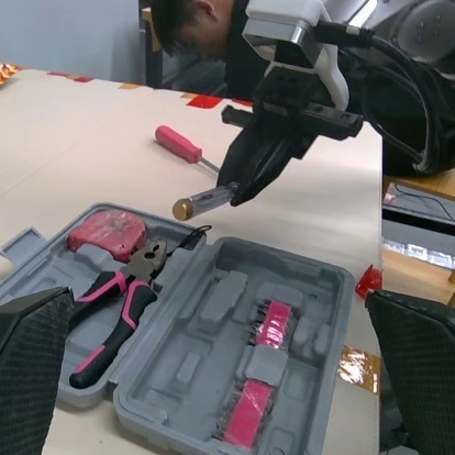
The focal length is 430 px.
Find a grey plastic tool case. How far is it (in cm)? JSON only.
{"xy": [173, 377], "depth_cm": 27.9}
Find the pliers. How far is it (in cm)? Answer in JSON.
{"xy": [133, 278], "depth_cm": 34.6}
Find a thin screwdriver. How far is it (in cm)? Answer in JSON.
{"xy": [168, 136], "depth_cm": 56.6}
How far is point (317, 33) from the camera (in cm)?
26.4
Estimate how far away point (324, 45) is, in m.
0.282
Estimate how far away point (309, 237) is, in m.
0.432
